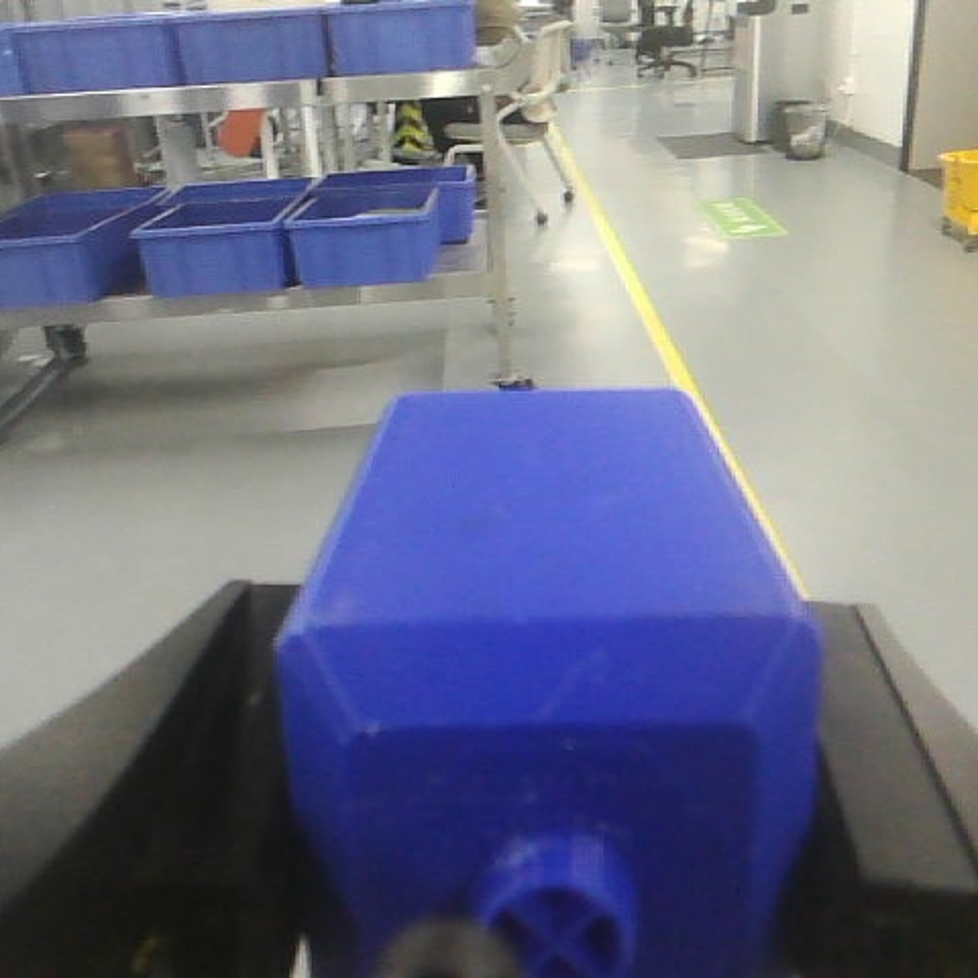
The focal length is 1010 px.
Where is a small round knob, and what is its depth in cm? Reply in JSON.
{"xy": [555, 905], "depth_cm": 7.5}
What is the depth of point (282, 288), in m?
2.449
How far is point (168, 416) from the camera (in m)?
2.812
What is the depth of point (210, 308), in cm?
246.3
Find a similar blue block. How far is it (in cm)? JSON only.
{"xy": [545, 512], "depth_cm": 9.5}
